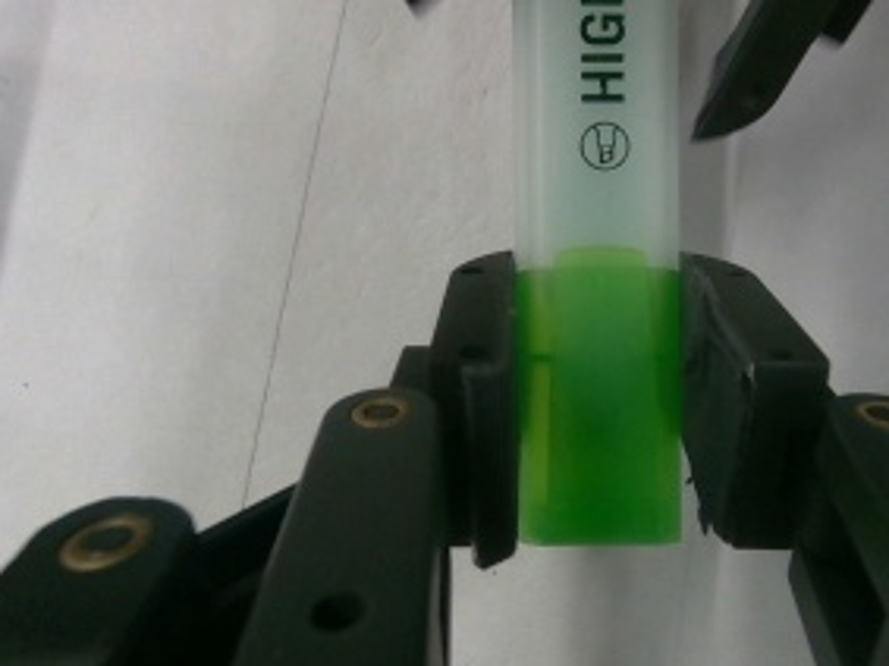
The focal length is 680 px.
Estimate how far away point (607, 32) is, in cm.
9.2
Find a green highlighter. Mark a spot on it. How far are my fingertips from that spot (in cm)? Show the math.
Where the fingertips would meet: at (580, 347), depth ~ 10.8 cm
Green highlighter: at (592, 45), depth ~ 9.1 cm
Ahead = object depth - fingertip depth = 9.1 - 10.8 = -1.7 cm
Right of the fingertips ~ 0.1 cm
Down from the fingertips ~ -4.0 cm
Straight-line distance = sqrt(ahead**2 + right**2 + down**2) = sqrt((-1.7)**2 + 0.1**2 + (-4.0)**2) = 4.3 cm
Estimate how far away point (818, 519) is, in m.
0.081
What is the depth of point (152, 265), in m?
0.156
